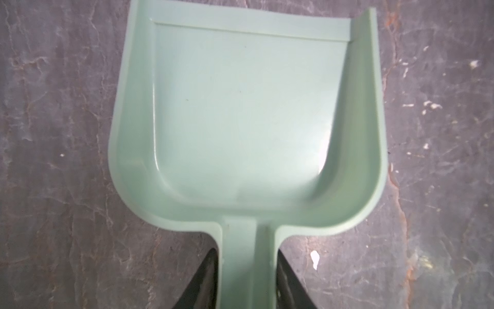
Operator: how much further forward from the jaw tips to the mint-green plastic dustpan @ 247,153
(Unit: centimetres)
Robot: 3.9 cm
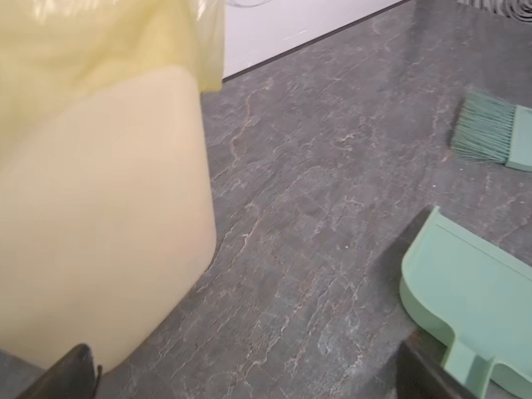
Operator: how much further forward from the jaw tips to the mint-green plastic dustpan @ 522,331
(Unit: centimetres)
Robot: 12.5 cm
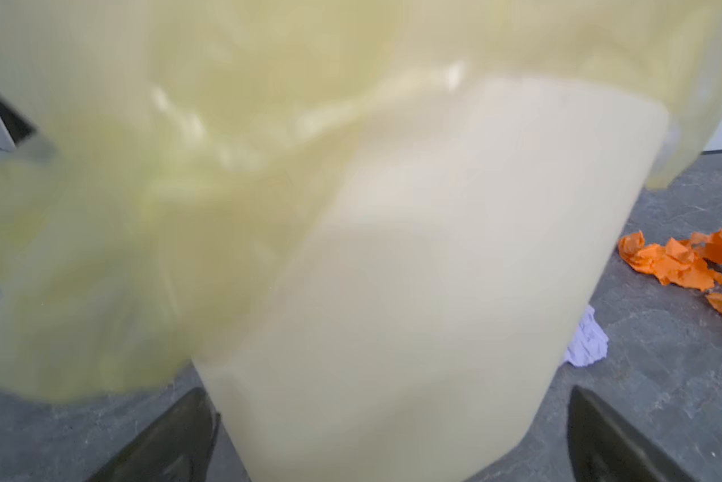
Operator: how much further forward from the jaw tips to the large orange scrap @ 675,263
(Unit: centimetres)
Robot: 23.0 cm
